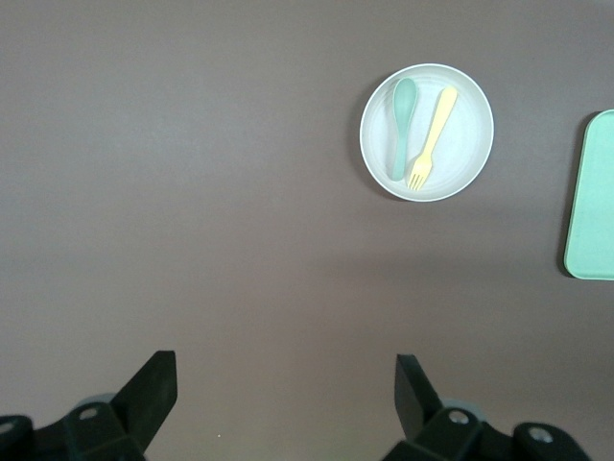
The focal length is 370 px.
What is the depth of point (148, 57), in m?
0.547
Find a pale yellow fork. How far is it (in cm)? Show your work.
Position in the image: (432, 139)
Opposite edges: (414, 190), (451, 86)
Size in the image = √((451 - 414)² + (190 - 86)²) = 110 px
Real size ≈ 16.2 cm
Depth = focal length × real size / size in the image = 370 × 16.2 / 110 = 54.5 cm
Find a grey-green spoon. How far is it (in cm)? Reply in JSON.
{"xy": [401, 127], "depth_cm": 55.9}
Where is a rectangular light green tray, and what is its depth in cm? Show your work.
Position in the image: (592, 196)
Opposite edges: (588, 123), (588, 279)
Size in the image = 279 - 123 = 156 px
Real size ≈ 24.8 cm
Depth = focal length × real size / size in the image = 370 × 24.8 / 156 = 58.8 cm
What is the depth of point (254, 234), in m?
0.594
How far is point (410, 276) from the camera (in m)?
0.608
